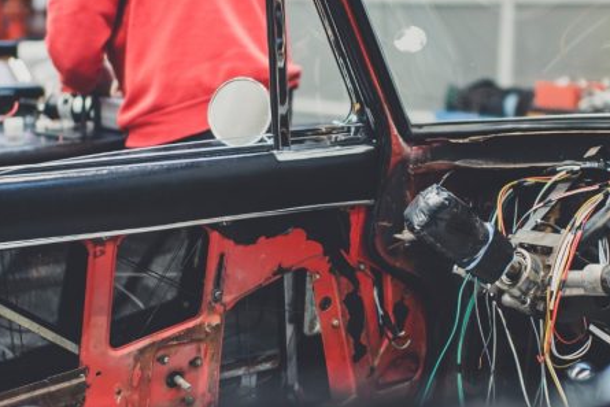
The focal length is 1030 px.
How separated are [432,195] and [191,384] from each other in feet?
2.15

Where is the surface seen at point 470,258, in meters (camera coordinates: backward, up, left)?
(-2.18, -0.12, -0.35)

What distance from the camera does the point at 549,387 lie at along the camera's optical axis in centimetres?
243

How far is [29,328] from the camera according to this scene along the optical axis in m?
2.11

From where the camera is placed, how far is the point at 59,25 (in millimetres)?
3207

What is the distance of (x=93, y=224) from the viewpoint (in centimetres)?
197

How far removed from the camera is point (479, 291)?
2487mm

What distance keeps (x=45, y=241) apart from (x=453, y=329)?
3.52 feet

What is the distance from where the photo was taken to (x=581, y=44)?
6.11 meters

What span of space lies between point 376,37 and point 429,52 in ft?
1.20

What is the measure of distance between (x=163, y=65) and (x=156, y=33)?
109 mm

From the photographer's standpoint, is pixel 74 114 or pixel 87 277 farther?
pixel 74 114

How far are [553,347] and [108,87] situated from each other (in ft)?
7.51

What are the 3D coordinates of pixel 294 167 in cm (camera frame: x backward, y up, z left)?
(-227, 8, 2)

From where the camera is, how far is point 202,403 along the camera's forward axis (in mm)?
2204

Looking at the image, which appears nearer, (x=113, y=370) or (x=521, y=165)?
(x=113, y=370)

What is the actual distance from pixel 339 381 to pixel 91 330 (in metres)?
0.65

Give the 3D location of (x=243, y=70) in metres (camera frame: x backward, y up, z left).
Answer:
(-3.13, 0.40, 0.19)

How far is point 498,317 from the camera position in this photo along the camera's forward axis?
2.50 meters

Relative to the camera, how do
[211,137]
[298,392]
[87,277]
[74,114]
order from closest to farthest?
[87,277] → [298,392] → [211,137] → [74,114]

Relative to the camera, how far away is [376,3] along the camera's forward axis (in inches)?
98.2

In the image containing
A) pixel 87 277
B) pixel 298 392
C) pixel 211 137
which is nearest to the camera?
pixel 87 277

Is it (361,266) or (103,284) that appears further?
(361,266)
